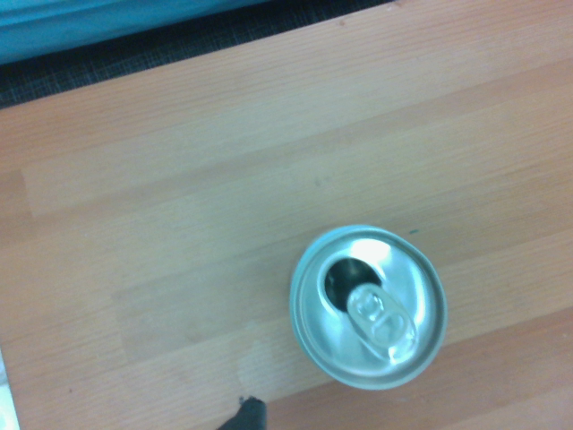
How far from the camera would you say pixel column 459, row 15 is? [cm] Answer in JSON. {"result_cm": 34.3}
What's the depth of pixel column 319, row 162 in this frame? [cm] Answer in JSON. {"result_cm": 32.9}
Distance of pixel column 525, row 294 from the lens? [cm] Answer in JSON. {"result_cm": 32.1}
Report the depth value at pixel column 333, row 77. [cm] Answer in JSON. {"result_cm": 33.6}
